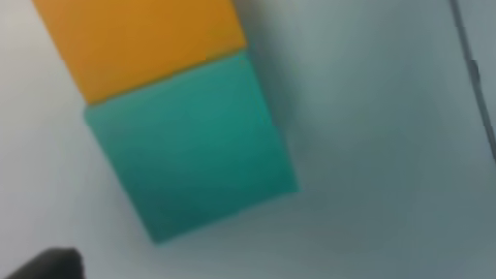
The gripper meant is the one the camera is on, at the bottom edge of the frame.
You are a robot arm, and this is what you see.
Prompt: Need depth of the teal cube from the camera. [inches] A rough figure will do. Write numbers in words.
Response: Six inches

